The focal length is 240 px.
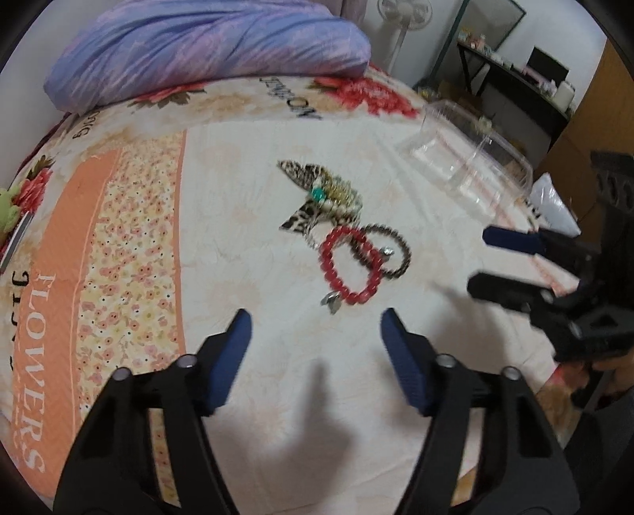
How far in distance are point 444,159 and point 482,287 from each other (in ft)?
1.120

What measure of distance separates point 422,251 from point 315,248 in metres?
0.119

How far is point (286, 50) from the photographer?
409mm

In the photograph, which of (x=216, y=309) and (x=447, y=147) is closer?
(x=216, y=309)

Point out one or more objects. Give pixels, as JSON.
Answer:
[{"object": "dark bead bracelet", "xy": [390, 251]}, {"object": "red bead bracelet", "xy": [351, 265]}, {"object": "clear plastic compartment box", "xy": [471, 158]}, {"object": "purple-blue folded quilt", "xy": [206, 47]}]

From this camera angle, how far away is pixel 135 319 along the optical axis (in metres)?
0.157

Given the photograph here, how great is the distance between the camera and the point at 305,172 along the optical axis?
27.8cm

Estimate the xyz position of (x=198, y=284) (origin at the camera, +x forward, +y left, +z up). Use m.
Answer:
(0.190, 0.100, -0.024)

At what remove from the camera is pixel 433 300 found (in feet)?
0.716

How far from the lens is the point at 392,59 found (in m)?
1.192

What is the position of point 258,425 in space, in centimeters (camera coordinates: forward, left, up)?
(13.8, 4.0, -12.0)

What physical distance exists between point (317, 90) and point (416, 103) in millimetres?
318

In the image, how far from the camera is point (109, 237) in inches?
7.33

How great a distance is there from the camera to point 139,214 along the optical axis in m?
0.209

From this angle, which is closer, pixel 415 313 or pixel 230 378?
pixel 230 378

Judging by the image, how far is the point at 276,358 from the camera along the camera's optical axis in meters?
0.170

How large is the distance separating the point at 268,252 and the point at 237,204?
6.7 cm

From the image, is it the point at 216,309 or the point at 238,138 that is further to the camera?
the point at 238,138
